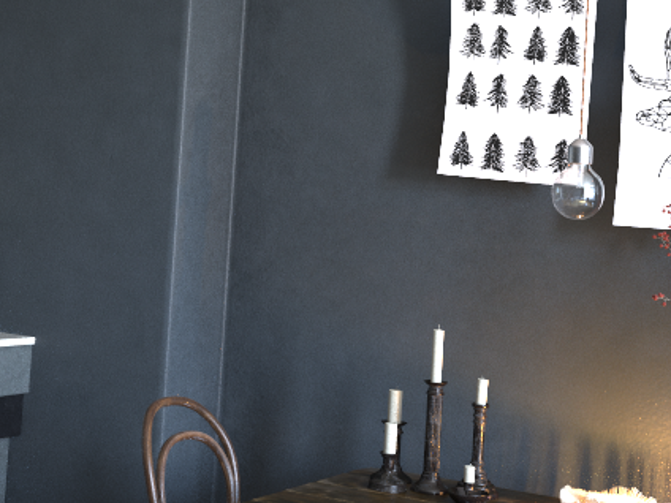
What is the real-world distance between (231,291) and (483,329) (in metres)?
0.81

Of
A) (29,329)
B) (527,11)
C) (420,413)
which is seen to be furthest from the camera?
(29,329)

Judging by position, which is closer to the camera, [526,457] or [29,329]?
[526,457]

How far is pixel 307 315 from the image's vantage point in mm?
4159

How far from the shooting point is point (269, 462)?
4.22 m

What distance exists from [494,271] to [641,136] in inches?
22.0

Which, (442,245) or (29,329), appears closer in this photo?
(442,245)

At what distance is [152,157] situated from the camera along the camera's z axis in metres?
4.05

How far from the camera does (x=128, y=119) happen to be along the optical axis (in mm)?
4089

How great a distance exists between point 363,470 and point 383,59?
3.80 ft

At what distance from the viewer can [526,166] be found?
12.3ft

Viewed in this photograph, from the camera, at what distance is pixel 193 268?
13.5 feet

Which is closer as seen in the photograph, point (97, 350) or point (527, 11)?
point (527, 11)

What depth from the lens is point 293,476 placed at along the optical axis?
4177 millimetres

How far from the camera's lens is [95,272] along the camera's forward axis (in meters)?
4.14

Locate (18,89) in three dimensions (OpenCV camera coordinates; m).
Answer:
(-0.99, -0.50, 4.28)

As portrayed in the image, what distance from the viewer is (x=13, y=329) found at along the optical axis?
14.0 feet

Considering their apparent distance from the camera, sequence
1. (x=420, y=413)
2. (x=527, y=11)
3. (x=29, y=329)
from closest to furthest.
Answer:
(x=527, y=11)
(x=420, y=413)
(x=29, y=329)

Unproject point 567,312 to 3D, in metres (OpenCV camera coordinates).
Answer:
(0.61, 0.16, 3.81)

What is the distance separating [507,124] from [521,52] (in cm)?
19

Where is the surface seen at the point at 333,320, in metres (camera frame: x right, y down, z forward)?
(-0.01, 0.20, 4.12)

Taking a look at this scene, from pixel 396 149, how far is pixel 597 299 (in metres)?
0.70

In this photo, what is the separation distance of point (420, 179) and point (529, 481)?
87cm
